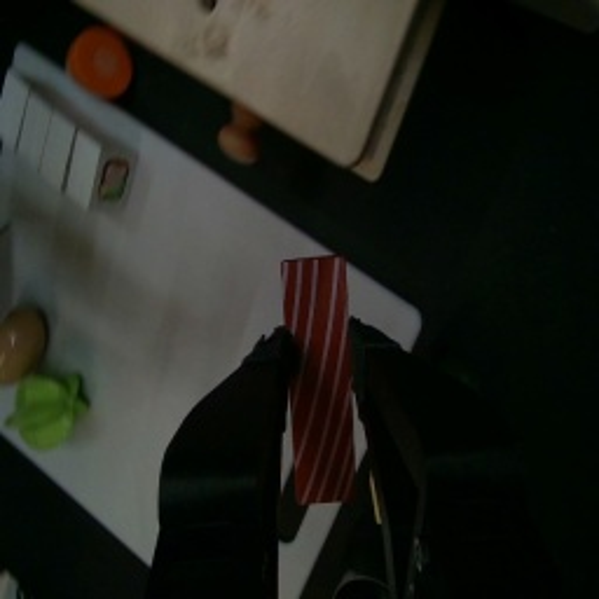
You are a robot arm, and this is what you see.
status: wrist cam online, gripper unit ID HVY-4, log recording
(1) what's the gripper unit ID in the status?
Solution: HVY-4
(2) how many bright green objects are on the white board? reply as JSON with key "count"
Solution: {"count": 1}
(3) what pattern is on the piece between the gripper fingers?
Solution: pale stripes on red
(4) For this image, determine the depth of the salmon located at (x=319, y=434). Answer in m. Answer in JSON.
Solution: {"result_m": 0.133}
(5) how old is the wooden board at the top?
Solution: Can't tell the wooden board's age from a photo.
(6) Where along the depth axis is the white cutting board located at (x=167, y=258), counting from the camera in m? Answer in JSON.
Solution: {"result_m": 0.272}
